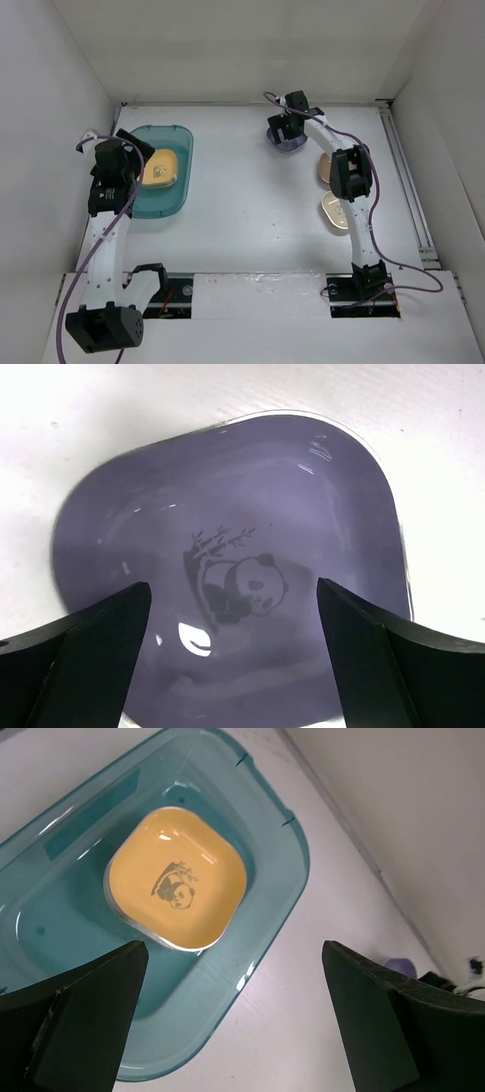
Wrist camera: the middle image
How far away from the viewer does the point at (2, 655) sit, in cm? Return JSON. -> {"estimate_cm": 6}
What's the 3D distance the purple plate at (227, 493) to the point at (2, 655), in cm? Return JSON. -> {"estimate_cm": 12}
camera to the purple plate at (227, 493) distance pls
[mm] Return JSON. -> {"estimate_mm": 158}
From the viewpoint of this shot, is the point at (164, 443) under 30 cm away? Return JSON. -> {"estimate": true}
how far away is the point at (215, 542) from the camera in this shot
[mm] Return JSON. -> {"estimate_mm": 166}
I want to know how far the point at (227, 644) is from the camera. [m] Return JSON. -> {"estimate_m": 0.18}
